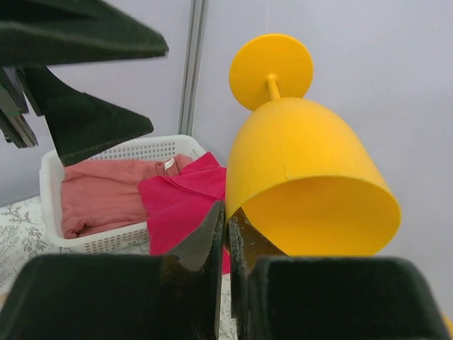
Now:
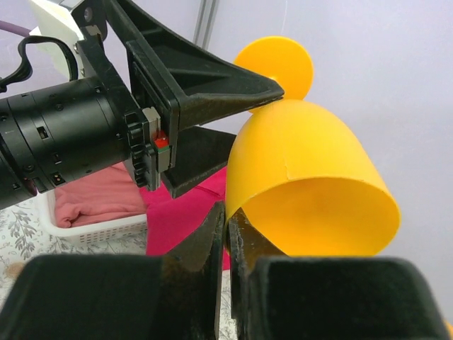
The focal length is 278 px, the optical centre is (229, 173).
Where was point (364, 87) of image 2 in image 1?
[348, 82]
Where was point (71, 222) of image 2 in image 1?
[77, 233]
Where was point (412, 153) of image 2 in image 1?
[401, 142]
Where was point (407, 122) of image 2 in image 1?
[392, 112]
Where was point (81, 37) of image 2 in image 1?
hidden
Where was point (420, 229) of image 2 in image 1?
[418, 218]
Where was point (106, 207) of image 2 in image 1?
[110, 217]
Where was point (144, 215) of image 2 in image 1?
[146, 222]
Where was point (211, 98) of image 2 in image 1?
moved
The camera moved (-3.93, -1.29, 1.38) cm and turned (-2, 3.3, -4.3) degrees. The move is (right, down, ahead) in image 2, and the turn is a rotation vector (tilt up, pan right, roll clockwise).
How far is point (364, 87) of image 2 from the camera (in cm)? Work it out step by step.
In image 1: (348, 82)
Lens distortion: small
Corrected for the turn = (348, 82) rotated by (2, -3.3, 4.3) degrees = (337, 82)
Parallax in x = 337 - 364 = -27 px
Pixels from centre = 337 - 229 = 108 px
Depth = (focal length * move right - pixels from centre * move ahead) / parallax = (278 * (-3.93) - 108 * 1.38) / (-27) = (-1092.54 - 149.04) / (-27) = -1241.58 / (-27) = 46.0 cm
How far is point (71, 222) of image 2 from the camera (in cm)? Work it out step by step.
In image 1: (77, 233)
Lens distortion: small
Corrected for the turn = (77, 233) rotated by (2, -3.3, 4.3) degrees = (53, 212)
Parallax in x = 53 - 71 = -18 px
Pixels from centre = 53 - 229 = -176 px
Depth = (focal length * move right - pixels from centre * move ahead) / parallax = (278 * (-3.93) - (-176) * 1.38) / (-18) = (-1092.54 - (-242.88)) / (-18) = -849.66 / (-18) = 47.2 cm
